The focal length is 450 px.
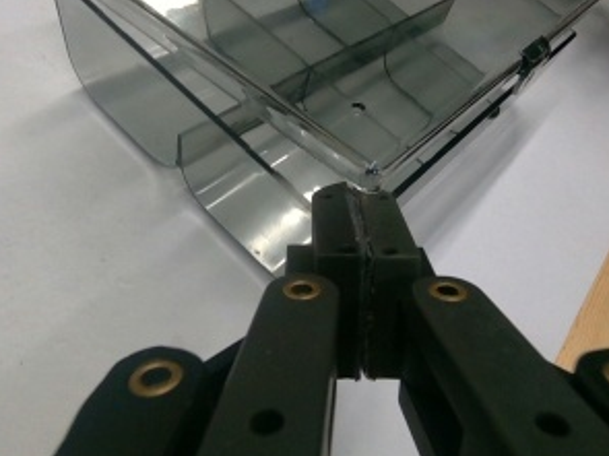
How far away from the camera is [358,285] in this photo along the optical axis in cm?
8.3

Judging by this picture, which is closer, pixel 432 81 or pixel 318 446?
pixel 318 446

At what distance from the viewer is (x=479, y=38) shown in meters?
0.247

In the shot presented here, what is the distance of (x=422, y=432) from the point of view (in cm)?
7.3

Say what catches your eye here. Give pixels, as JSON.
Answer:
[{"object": "box", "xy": [314, 79]}]

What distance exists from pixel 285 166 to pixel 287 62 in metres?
0.065

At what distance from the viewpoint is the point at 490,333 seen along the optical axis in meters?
0.064

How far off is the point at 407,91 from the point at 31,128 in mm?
162

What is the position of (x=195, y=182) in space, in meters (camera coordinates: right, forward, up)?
(-0.037, 0.156, 0.016)

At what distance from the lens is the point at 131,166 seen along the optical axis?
160mm

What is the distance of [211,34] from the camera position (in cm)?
20.2

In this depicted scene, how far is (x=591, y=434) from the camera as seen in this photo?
4.7 centimetres

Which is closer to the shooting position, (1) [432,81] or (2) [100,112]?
(2) [100,112]

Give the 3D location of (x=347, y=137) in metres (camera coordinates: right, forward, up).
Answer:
(0.019, 0.192, 0.039)

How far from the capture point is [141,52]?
0.417 feet

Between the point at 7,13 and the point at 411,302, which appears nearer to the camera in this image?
the point at 411,302

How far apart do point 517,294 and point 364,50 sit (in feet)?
0.419

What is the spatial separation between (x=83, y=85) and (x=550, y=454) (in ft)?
0.592
